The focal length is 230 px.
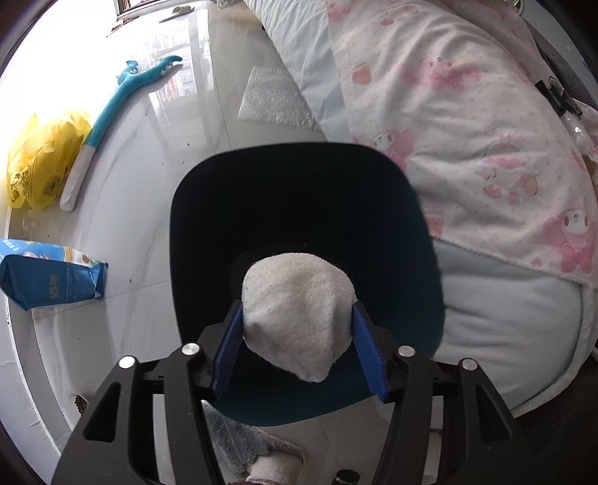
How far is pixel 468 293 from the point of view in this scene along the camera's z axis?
0.503 feet

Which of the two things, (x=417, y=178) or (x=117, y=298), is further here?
(x=117, y=298)

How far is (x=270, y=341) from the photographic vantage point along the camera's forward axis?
100 mm

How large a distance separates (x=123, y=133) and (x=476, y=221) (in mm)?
763

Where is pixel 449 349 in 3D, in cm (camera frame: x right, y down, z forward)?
(13.4, 9.0, 15.6)

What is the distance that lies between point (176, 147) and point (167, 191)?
12.7cm

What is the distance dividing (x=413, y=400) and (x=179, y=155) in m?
0.585

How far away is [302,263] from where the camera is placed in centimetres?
11.6

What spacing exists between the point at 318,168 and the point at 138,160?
49.7cm

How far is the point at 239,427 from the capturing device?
31.4 cm

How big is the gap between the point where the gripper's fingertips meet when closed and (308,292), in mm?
27

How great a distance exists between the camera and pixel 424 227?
0.649 ft

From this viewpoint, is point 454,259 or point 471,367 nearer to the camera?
point 471,367

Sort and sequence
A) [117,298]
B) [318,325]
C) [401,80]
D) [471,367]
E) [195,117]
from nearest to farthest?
[471,367] → [318,325] → [401,80] → [117,298] → [195,117]

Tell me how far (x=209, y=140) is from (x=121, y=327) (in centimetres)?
47.3

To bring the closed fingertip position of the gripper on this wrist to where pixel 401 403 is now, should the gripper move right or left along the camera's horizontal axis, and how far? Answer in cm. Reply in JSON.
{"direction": "right", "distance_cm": 3.1}

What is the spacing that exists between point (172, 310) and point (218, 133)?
424 mm

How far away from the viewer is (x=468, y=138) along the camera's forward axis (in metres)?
0.131

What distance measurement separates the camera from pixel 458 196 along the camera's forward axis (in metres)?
0.155

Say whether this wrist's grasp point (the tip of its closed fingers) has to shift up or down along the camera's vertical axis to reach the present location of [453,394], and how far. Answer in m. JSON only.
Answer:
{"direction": "down", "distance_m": 0.017}

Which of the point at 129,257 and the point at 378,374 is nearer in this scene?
the point at 378,374

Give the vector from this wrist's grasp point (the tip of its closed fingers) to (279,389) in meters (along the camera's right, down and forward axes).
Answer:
(-0.013, 0.074, 0.021)

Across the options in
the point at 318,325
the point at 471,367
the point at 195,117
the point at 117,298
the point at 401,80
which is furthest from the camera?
the point at 195,117

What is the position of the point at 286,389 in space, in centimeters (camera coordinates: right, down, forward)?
(-0.8, 10.9, 15.2)

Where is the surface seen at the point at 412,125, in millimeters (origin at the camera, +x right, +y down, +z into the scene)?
(110, -116, 177)

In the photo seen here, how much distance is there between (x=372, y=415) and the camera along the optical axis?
0.406 m

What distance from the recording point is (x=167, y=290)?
0.395 meters
